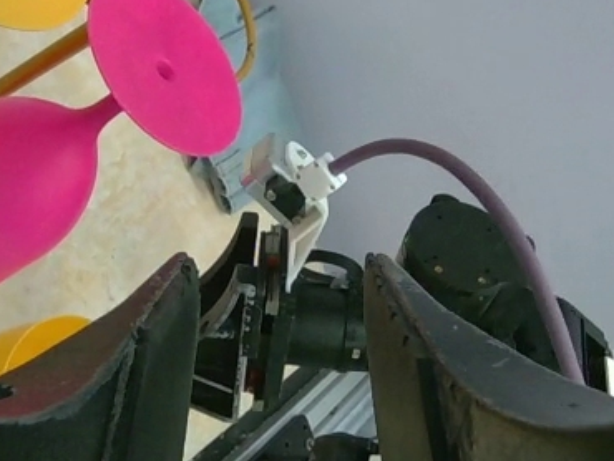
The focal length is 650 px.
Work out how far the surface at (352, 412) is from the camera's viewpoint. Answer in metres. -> 0.894 metres
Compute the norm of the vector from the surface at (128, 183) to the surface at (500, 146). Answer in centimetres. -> 43.8 centimetres
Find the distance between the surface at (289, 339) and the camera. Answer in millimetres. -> 370 millimetres
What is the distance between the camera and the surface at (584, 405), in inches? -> 2.7 inches
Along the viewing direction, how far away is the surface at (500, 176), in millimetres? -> 793 millimetres
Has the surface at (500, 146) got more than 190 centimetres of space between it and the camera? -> No
